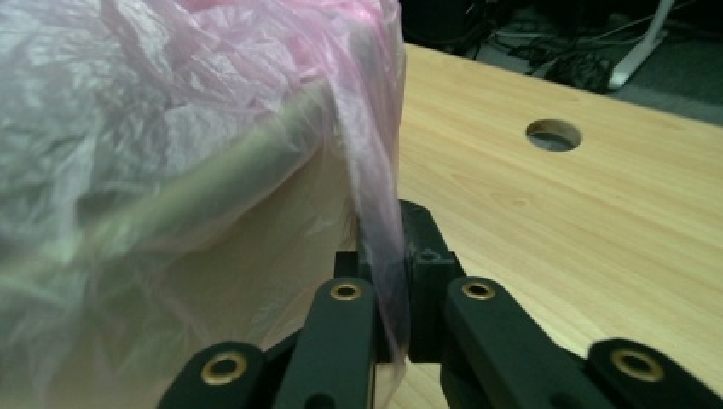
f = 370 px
Is the surface at column 688, row 341 more than 90 millimeters from where the picture was taken? (Y/N) -> Y
camera to the surface at column 415, row 145 distance pls -> 365 millimeters
In terms of depth, which comes first from the camera: the surface at column 624, row 70 or the surface at column 638, row 261? -> the surface at column 638, row 261
what's the gap in depth from the surface at column 493, row 116 to the surface at column 585, row 75 -> 972 millimeters
At what distance from the camera does the surface at column 604, row 242 appear? -> 269 millimeters
